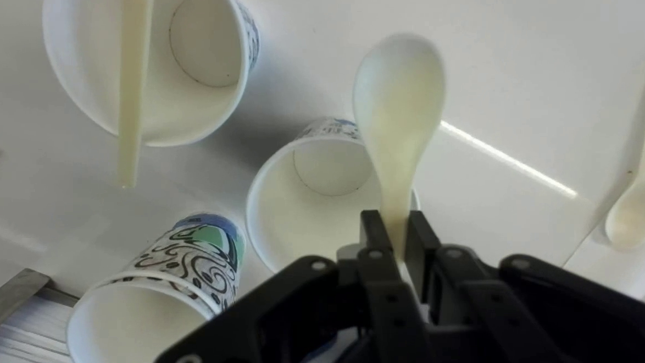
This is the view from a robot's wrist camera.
Query: What's the distance from my viewpoint to the cream plastic spoon near (401, 97) in mm? No need to be exact. Answer in a sentence.
Result: The photo places the cream plastic spoon near (401, 97) at a depth of 158 millimetres.
Query: What's the distance from my viewpoint to the point at (64, 236) in mm? No need to be exact. Answer in a sentence.
Result: The photo places the point at (64, 236) at a depth of 340 millimetres.
Query: What's the distance from my viewpoint to the point at (161, 135) in mm? No need to be exact. Answer in a sentence.
Result: The photo places the point at (161, 135) at a depth of 194 millimetres.
Query: What's the distance from my viewpoint to the point at (71, 94) in mm? No need to be exact. Answer in a sentence.
Result: The photo places the point at (71, 94) at a depth of 180 millimetres.
Query: What's the distance from my viewpoint to the point at (460, 182) in mm? No need to be exact. Answer in a sentence.
Result: The photo places the point at (460, 182) at a depth of 313 millimetres.
